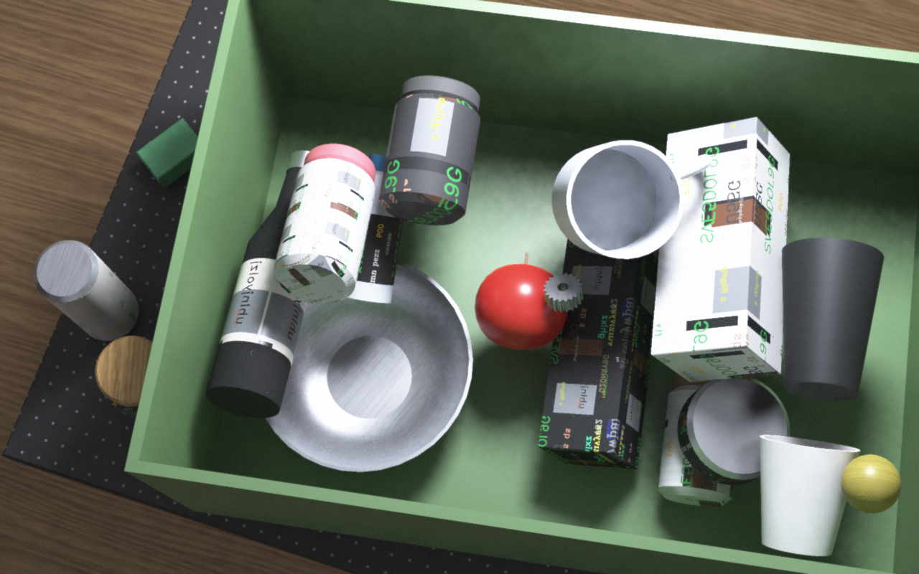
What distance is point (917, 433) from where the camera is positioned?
44.96 inches

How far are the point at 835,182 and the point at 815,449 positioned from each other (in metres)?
0.321

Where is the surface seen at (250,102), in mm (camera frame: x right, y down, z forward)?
(-175, -155, 1171)

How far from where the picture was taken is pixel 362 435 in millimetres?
1205

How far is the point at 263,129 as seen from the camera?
1.231 metres

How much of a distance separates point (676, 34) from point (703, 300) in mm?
205

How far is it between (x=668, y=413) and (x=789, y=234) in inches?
8.25

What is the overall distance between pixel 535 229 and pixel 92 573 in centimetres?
89.3

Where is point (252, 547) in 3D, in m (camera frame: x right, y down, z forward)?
(-0.270, 0.340, 1.823)

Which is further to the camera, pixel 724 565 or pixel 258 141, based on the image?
pixel 258 141

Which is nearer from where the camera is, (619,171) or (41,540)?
(619,171)

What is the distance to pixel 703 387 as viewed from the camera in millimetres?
1116

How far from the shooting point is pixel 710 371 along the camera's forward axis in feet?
3.619

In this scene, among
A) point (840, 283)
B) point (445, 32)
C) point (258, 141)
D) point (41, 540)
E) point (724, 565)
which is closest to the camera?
point (724, 565)

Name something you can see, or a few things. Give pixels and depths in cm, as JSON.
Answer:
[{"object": "jar", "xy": [431, 151], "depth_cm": 109.7}, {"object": "mug", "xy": [622, 198], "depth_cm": 114.9}]

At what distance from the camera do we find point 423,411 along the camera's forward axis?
1.205m

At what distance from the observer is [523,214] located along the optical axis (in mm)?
1264

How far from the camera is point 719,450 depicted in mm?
1099
